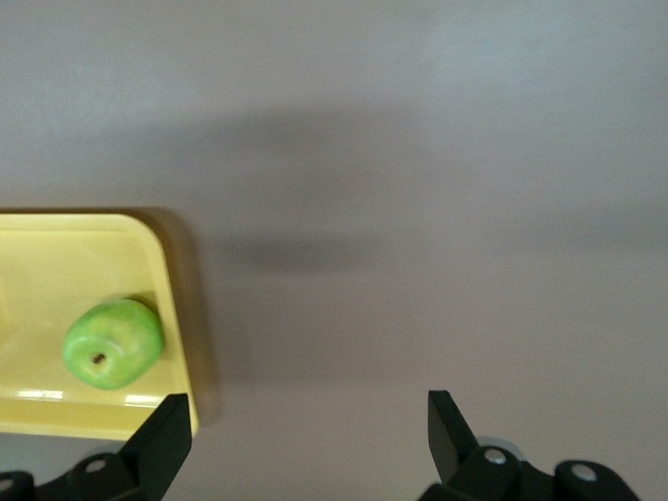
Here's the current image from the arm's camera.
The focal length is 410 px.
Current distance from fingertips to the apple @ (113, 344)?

The gap is 26.1 cm.

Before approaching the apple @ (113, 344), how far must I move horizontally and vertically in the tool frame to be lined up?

Shift 18.2 cm left and 4.2 cm down.

